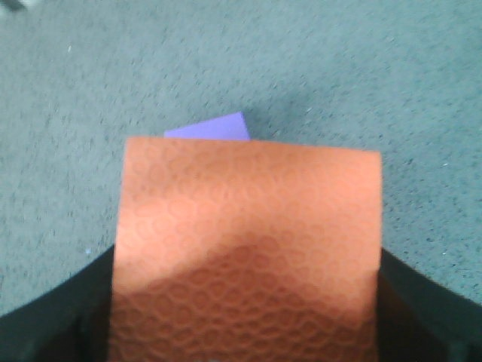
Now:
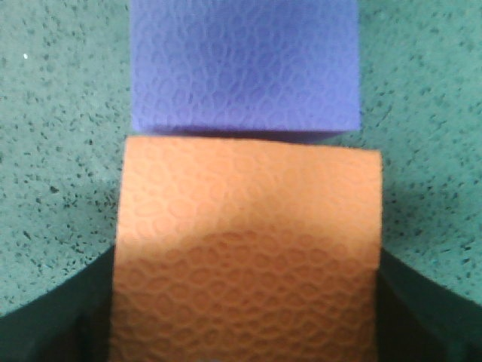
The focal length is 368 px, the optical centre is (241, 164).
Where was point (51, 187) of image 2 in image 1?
hidden
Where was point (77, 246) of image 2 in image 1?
hidden
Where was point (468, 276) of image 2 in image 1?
hidden
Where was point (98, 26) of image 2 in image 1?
hidden
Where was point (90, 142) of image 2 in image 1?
hidden
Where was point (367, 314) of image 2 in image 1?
moved
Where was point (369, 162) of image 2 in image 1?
moved
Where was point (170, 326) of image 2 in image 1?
moved
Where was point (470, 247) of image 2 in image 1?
hidden
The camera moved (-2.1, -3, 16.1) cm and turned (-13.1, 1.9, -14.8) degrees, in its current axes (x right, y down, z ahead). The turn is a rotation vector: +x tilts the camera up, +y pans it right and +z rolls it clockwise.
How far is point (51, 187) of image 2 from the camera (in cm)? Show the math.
Match in image 1: hidden, so can't triangulate
Estimated depth ≈ 15.5 cm
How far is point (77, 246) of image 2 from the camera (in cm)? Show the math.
Match in image 1: hidden, so can't triangulate
Estimated depth ≈ 15.5 cm
